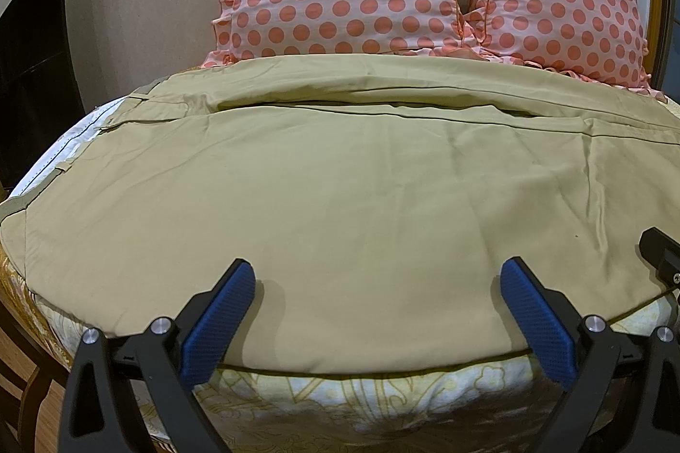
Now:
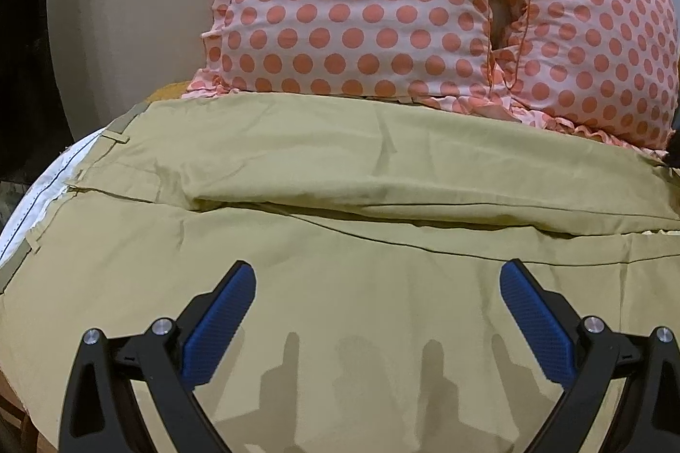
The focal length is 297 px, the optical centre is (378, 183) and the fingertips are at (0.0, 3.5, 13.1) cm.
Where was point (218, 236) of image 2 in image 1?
[238, 121]
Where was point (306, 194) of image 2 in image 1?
[308, 86]
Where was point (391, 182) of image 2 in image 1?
[373, 76]
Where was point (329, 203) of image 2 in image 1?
[324, 92]
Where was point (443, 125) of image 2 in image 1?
[419, 62]
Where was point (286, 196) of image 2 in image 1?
[292, 89]
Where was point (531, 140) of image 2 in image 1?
[497, 68]
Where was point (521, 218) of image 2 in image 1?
[480, 97]
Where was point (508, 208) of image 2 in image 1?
[468, 90]
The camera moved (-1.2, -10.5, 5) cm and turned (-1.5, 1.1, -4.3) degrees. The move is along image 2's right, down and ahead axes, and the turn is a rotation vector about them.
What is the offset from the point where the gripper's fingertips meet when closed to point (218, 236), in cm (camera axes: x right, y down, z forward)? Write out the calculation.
In image 1: (238, 121)
Lens distortion: too large to triangulate
Estimated depth ≈ 17.7 cm
Right of the camera ≈ -10.8 cm
Down from the camera ≈ 3.6 cm
Offset = (right, down, depth) − fingertips = (-10.8, 3.6, 17.7) − (0.0, 3.5, 13.1) = (-10.8, 0.1, 4.6) cm
Would the fingertips close on that exact spot? no
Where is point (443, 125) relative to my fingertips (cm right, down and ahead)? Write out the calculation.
In image 1: (419, 62)
Lens distortion: too large to triangulate
Estimated depth ≈ 33.0 cm
Right of the camera ≈ 7.5 cm
Down from the camera ≈ -6.6 cm
Offset = (right, down, depth) − fingertips = (7.5, -6.6, 33.0) − (0.0, 3.5, 13.1) = (7.5, -10.1, 19.9) cm
Would the fingertips close on that exact spot? no
